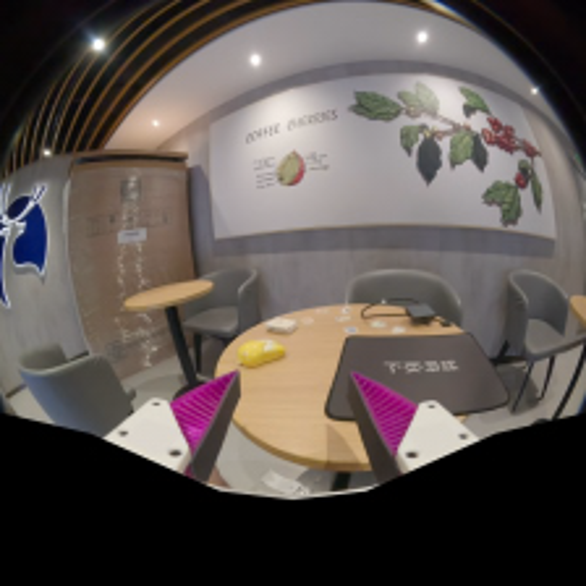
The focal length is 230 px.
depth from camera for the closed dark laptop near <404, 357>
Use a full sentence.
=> The camera is separated from the closed dark laptop near <404, 357> by 37.3 cm.
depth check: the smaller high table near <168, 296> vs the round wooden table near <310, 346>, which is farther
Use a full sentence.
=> Of the pair the smaller high table near <168, 296> and the round wooden table near <310, 346>, the one farther out is the smaller high table.
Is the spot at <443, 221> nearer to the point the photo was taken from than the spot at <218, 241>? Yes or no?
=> Yes.
